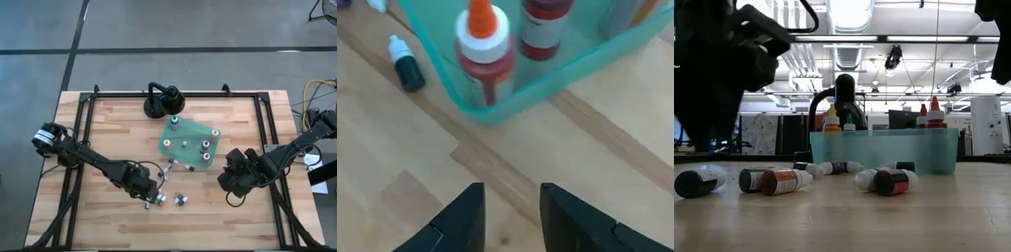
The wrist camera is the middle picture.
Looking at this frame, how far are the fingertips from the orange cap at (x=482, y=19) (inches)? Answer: ~3.5 inches
